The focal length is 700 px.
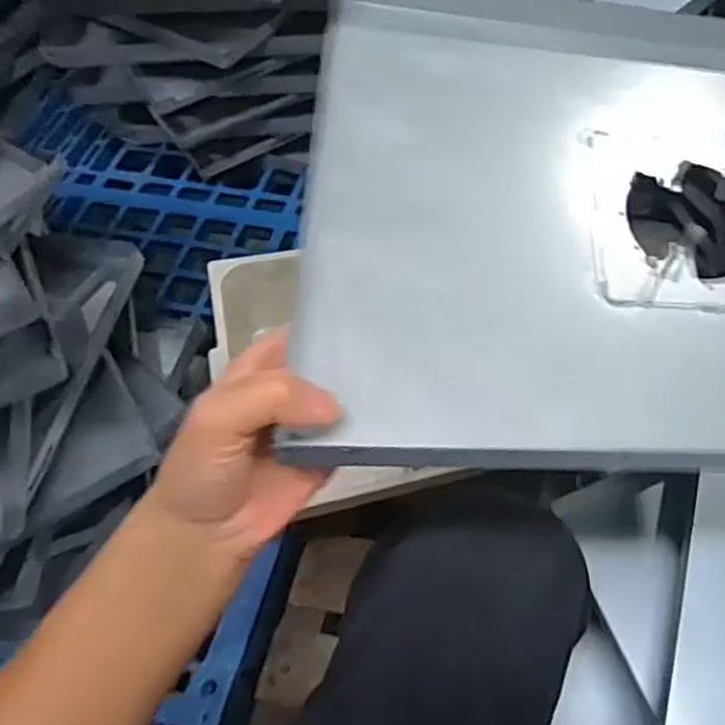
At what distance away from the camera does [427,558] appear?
46.4cm

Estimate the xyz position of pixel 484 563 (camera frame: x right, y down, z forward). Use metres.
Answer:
(0.085, 0.132, 0.463)

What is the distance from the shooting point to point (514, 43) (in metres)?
0.480

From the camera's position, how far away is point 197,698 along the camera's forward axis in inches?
27.42

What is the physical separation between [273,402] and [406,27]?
286mm

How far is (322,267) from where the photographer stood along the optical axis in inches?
14.97

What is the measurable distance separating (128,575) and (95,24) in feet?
2.629

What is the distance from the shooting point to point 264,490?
1.211ft

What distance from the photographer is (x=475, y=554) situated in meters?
0.463

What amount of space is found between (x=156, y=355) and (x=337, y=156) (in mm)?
464

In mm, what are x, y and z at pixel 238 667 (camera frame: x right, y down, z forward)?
(-103, 279, 708)

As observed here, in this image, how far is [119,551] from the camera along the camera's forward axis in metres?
0.356

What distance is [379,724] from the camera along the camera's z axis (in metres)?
0.437

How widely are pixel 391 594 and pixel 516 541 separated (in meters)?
0.087

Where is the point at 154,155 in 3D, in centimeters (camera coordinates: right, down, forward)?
(-27.1, -29.0, 104.6)

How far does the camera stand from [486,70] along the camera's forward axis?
47.4cm

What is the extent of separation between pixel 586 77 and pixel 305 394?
0.327 metres

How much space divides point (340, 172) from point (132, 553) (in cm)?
21.9
